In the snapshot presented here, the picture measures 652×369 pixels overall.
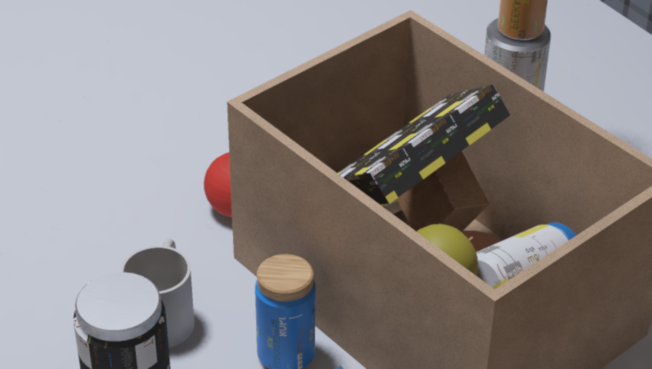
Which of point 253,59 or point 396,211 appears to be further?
point 253,59

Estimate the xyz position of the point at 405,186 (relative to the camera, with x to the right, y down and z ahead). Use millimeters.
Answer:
(79, 2, 1460)

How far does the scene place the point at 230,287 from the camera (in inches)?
63.75

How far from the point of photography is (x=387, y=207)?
65.31 inches

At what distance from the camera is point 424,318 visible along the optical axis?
4.590 feet

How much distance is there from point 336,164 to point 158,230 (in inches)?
8.57

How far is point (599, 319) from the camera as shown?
57.73 inches

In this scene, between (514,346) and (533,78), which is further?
(533,78)

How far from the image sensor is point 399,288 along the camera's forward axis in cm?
141.1

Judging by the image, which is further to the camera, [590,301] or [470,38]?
[470,38]

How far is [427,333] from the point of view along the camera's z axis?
55.36 inches

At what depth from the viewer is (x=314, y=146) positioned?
1634 millimetres

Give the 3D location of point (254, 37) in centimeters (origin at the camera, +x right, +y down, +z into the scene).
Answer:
(-9.6, -19.8, 198.4)

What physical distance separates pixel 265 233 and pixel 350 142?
171mm

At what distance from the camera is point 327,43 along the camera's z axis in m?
1.974

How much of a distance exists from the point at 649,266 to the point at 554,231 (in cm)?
10.1

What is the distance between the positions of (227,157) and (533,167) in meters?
0.350
